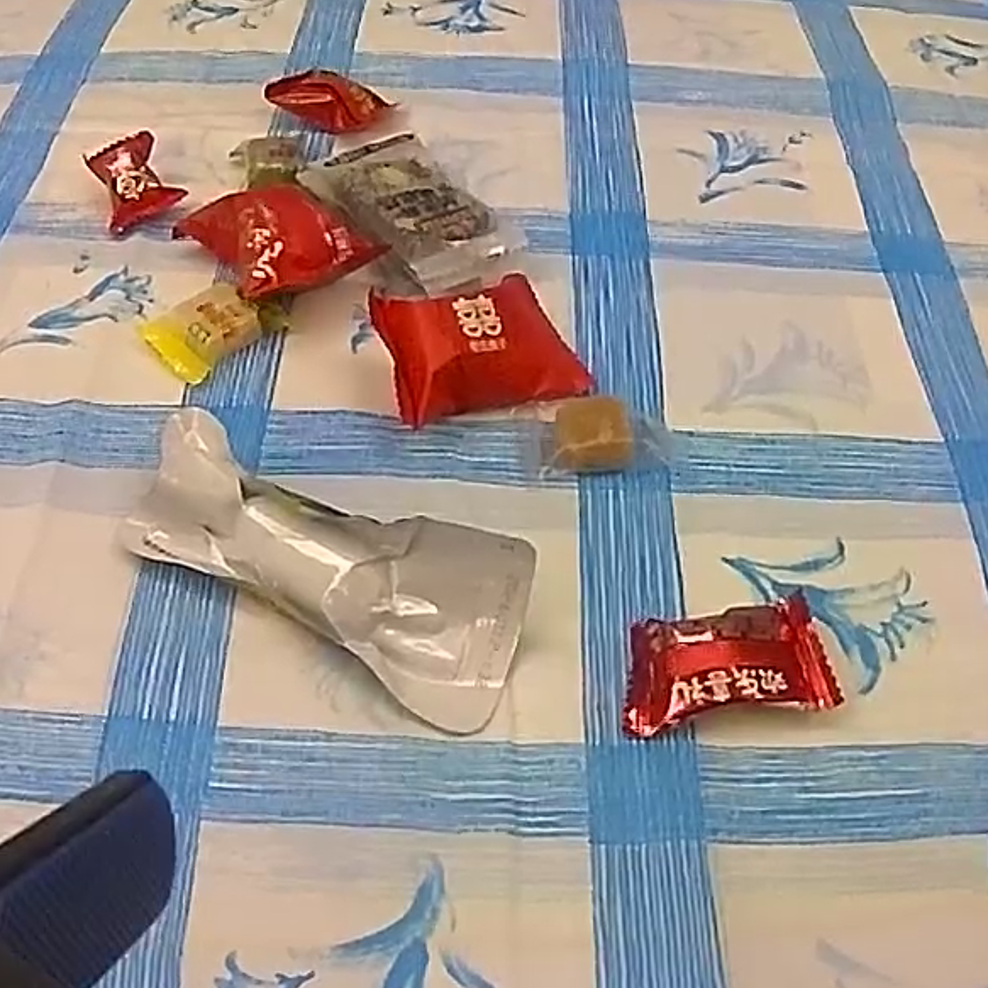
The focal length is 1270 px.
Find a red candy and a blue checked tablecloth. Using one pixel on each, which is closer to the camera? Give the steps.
Red candy: pixel (732, 670), depth ≈ 31.1 cm
Blue checked tablecloth: pixel (961, 458), depth ≈ 39.0 cm
Comparison: 31.1 < 39.0
Answer: red candy
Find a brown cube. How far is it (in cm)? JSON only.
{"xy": [592, 436], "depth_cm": 36.6}
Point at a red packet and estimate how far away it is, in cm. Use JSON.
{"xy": [478, 348], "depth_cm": 36.8}
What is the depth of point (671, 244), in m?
0.454
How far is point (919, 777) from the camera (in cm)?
30.7
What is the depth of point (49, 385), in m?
0.377
